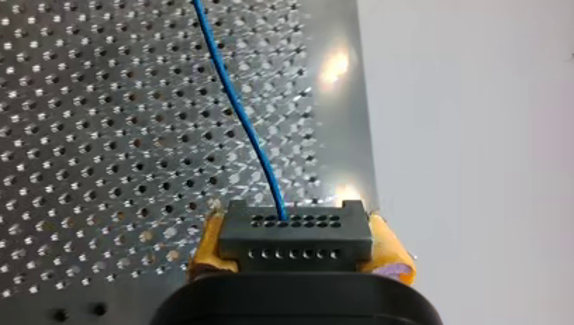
Input: Estimate depth: the point at [442, 69]. (Unit: inches) A rough figure will do.
Output: 17
Input: How distant is the point at [442, 221] from the point at [4, 44]? (Unit: inches) A rough figure will do.
Output: 17
Input: Checking: how far is the point at [533, 147] from my camera right now? (Unit: inches) A rough figure will do.
Output: 18
Input: When you look at this photo, can you tell me which of the two, the point at [41, 23] or the point at [463, 79], is positioned farther away from the camera that took it?
Output: point at [463, 79]
Input: Can you tell how far the point at [442, 221] is from the camera? (Unit: inches) A rough figure will do.
Output: 17
